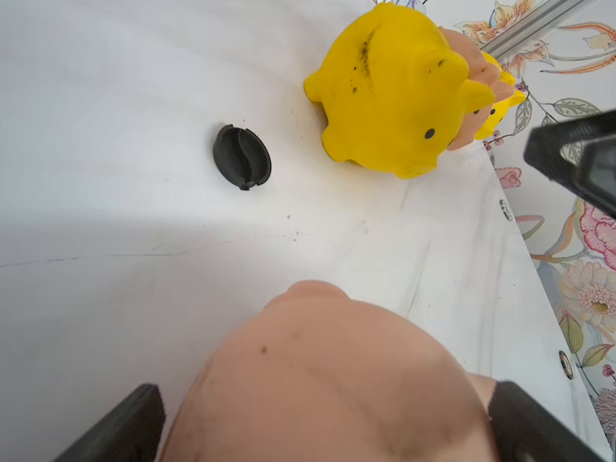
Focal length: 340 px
**Question:** Determine if the end effector, advanced 0.1 meters along its pointing direction, would still be short of the yellow piggy bank at (393, 90).
**Answer:** Yes.

**Question:** Does the yellow piggy bank at (393, 90) appear on the left or right relative to the tool tip?
**Answer:** Right.

**Question:** Measure how far the yellow piggy bank at (393, 90) sits above or below the gripper's centerline in the wrist view.
**Answer:** 0.056 meters up.

